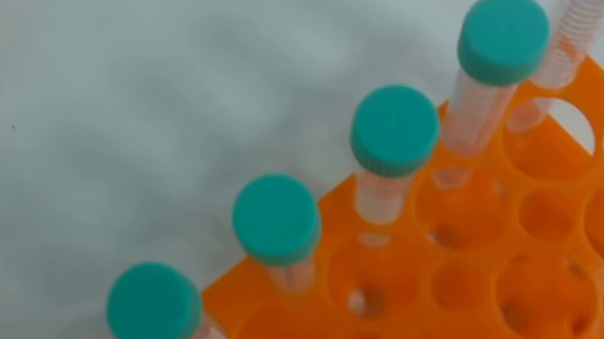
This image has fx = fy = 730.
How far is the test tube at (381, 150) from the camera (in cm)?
17.0
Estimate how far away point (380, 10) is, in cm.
31.3
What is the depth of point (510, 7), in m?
0.179
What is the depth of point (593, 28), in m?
0.205
